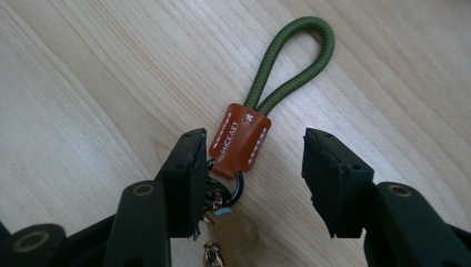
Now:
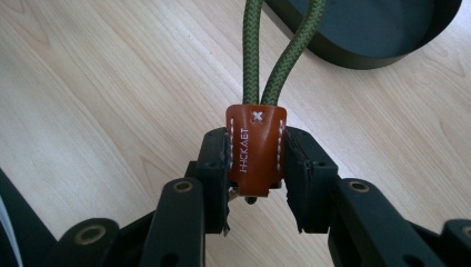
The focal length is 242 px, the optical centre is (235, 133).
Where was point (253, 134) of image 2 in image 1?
moved
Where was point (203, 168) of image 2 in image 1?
on the gripper
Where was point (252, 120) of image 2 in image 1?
moved
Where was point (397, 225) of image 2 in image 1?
on the gripper
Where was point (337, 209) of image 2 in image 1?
on the gripper
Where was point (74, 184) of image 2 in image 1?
[57, 181]
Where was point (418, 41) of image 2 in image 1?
out of view
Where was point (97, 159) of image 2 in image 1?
[87, 144]
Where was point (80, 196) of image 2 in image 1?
[66, 198]
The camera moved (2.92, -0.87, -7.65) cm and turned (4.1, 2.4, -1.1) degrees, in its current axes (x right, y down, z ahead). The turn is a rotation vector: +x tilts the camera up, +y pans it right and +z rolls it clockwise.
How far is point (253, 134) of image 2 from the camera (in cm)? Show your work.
Match in image 1: it moved, so can't triangulate
Depth by eye ≈ 9.3 cm
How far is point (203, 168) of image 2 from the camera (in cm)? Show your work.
Match in image 1: it moves with the camera, so can't triangulate
Depth by eye ≈ 7.5 cm
